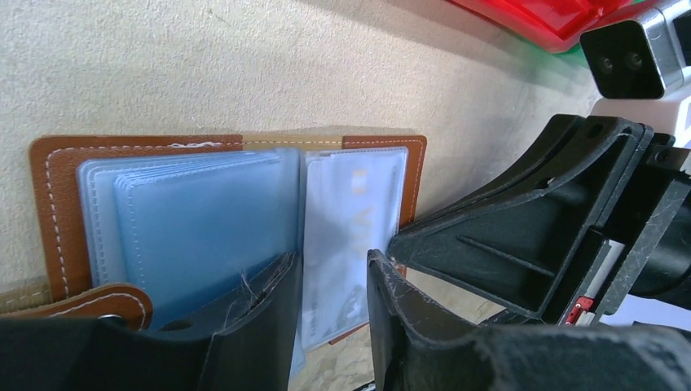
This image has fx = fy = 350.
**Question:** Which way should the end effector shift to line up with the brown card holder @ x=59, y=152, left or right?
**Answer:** left

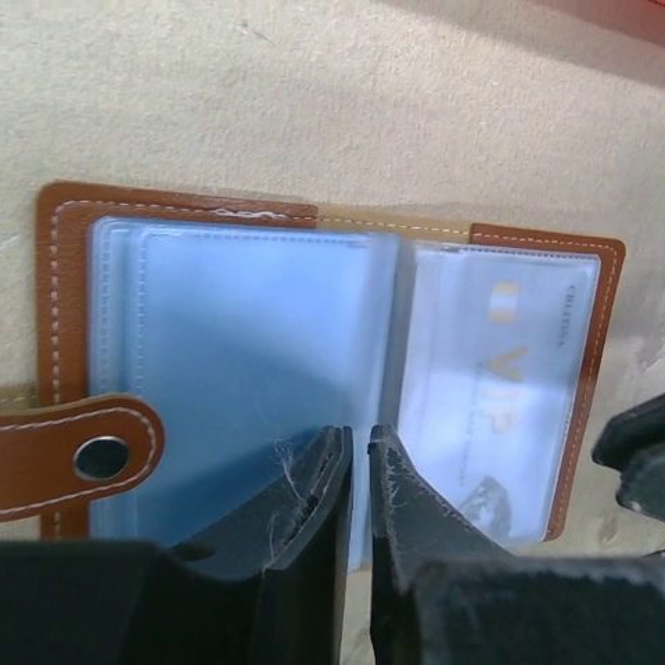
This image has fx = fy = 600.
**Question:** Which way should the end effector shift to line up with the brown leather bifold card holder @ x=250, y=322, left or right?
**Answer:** left

